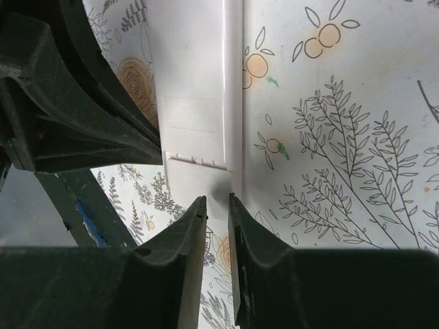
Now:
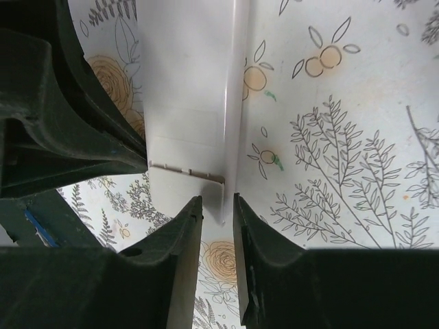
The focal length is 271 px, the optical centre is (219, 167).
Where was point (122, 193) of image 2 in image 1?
[147, 185]
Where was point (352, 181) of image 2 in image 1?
[363, 170]
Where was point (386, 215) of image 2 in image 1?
[405, 211]
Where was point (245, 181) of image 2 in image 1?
[253, 172]
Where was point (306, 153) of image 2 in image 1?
[311, 141]
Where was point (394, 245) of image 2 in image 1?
[418, 248]
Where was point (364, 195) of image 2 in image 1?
[377, 187]
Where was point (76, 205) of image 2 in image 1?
[112, 197]
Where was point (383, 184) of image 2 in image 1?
[398, 173]
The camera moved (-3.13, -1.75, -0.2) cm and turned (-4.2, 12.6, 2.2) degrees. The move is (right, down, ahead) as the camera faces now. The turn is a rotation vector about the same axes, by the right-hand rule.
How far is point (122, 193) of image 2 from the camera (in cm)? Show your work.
Same point in image 1: (147, 185)
Lens distortion: small
Without the rotation = (147, 185) rotated by (4.2, -12.6, -2.2) degrees = (79, 170)
Parallax in x = 79 − 122 = -43 px
Pixels from centre = 79 − 219 = -140 px
Depth = (focal length × move right − pixels from centre × move ahead) ÷ parallax = (271 × (-3.13) − (-140) × (-0.2)) ÷ (-43) = (-848.23 − 28) ÷ (-43) = -876.23 ÷ (-43) = 20.4 cm
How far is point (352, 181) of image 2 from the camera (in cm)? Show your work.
Same point in image 1: (363, 170)
Lens distortion: small
Without the rotation = (363, 170) rotated by (4.2, -12.6, -2.2) degrees = (293, 147)
Parallax in x = 293 − 352 = -59 px
Pixels from centre = 293 − 219 = 74 px
Depth = (focal length × move right − pixels from centre × move ahead) ÷ parallax = (271 × (-3.13) − 74 × (-0.2)) ÷ (-59) = (-848.23 − (-14.8)) ÷ (-59) = -833.43 ÷ (-59) = 14.1 cm
